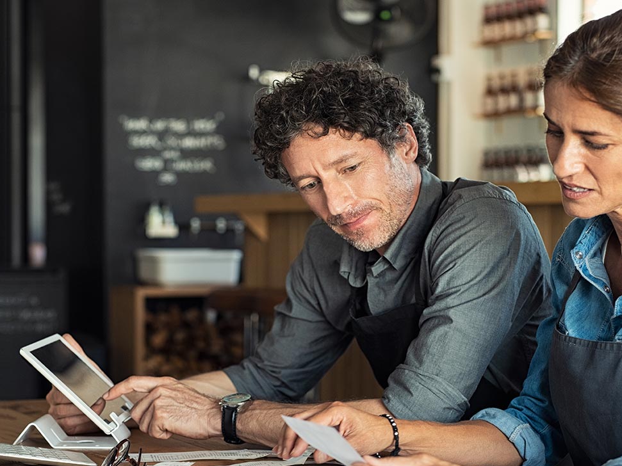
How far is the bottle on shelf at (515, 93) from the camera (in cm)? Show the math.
Endpoints: (515, 69), (515, 111)
Real size ≈ 27.5 cm
Size in the image = 111 − 69 = 42 px
Focal length ≈ 1120 px
Depth = focal length × real size / size in the image = 1120 × 27.5 / 42 = 733.3 cm
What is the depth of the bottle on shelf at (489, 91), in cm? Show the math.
Endpoints: (492, 72), (488, 116)
Real size ≈ 29.0 cm
Size in the image = √((492 − 488)² + (116 − 72)²) = 44 px
Depth = focal length × real size / size in the image = 1120 × 29.0 / 44 = 738.2 cm
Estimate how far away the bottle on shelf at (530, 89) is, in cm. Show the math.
Endpoints: (531, 67), (531, 111)
Real size ≈ 28.2 cm
Size in the image = 111 − 67 = 44 px
Depth = focal length × real size / size in the image = 1120 × 28.2 / 44 = 717.8 cm
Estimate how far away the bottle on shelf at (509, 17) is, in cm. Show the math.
Endpoints: (509, 0), (509, 39)
Real size ≈ 25.7 cm
Size in the image = 39 − 0 = 39 px
Depth = focal length × real size / size in the image = 1120 × 25.7 / 39 = 738.1 cm
